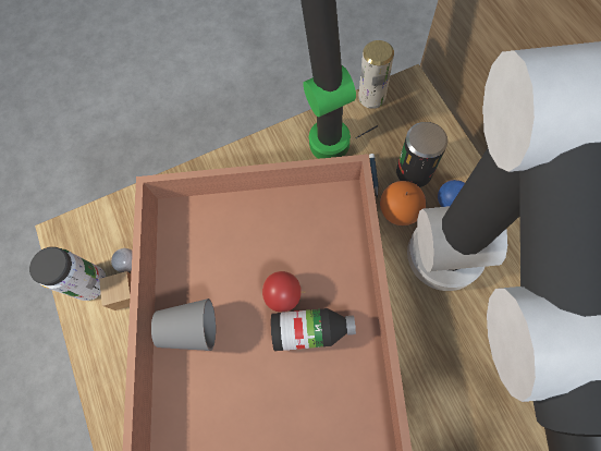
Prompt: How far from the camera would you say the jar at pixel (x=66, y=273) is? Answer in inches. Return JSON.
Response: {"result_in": 26.8}

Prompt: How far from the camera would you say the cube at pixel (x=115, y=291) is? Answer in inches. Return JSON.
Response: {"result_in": 29.3}

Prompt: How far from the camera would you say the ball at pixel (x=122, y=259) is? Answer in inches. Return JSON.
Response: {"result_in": 30.2}

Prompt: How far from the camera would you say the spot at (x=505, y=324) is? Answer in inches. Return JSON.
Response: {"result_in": 15.6}

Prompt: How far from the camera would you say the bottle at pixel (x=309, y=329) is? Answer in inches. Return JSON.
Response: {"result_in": 27.1}

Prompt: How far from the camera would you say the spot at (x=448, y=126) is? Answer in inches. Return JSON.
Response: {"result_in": 33.9}

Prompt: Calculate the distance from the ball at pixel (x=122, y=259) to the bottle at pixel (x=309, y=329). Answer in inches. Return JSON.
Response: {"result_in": 13.3}

